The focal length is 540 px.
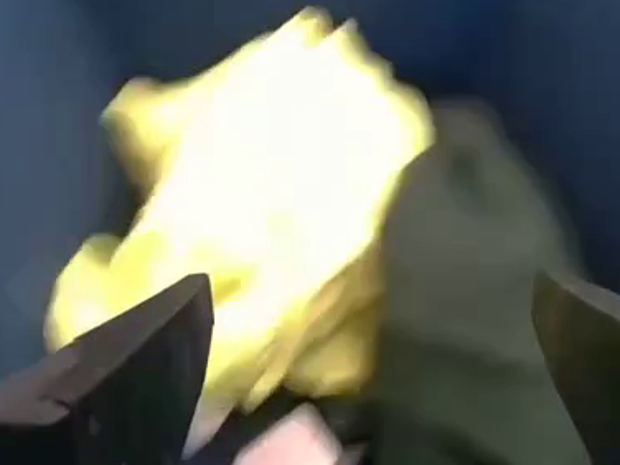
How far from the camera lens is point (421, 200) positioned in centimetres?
24.9

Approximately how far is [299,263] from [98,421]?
16.7 centimetres

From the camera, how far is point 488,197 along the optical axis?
25.7cm

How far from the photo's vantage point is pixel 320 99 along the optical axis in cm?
26.4

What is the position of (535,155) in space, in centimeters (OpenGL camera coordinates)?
(12.1, 4.1, -28.6)

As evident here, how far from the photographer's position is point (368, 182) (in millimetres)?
252

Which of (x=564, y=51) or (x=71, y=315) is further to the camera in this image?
(x=564, y=51)

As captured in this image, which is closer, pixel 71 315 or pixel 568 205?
pixel 71 315

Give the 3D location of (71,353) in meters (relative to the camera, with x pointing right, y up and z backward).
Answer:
(-0.032, -0.016, -0.073)

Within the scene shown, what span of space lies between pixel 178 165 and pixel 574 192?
0.629 feet

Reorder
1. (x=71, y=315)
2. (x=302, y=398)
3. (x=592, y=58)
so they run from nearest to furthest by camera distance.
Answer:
(x=71, y=315), (x=592, y=58), (x=302, y=398)

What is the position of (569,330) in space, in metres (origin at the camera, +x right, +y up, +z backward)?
(0.045, -0.017, -0.093)

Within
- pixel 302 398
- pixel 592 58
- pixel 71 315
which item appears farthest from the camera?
pixel 302 398

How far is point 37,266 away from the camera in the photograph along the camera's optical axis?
192 millimetres

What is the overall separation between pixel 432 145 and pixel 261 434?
181mm

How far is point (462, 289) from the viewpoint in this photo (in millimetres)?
230

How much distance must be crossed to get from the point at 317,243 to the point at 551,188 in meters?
0.133

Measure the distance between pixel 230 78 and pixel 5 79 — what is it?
0.111m

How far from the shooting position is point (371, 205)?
247mm

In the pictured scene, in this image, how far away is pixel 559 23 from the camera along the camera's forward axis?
254 millimetres

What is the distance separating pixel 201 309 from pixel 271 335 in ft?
0.409

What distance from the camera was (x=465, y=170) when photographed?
0.264 m
